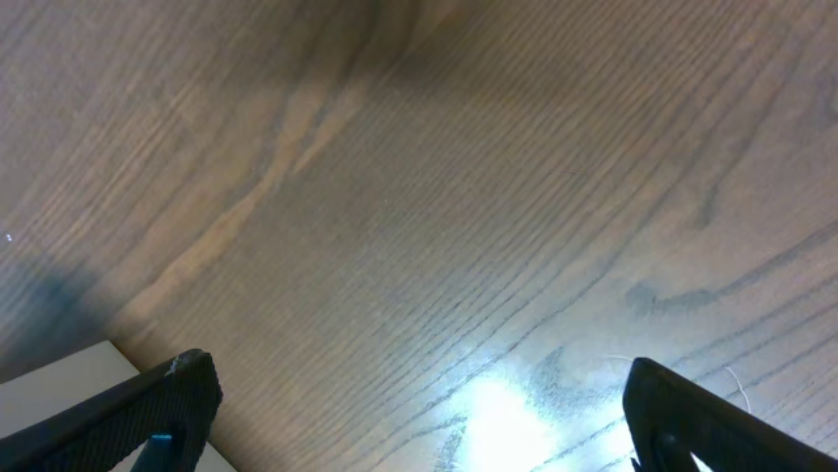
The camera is 25 cm above the work surface.
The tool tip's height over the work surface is 16 cm.
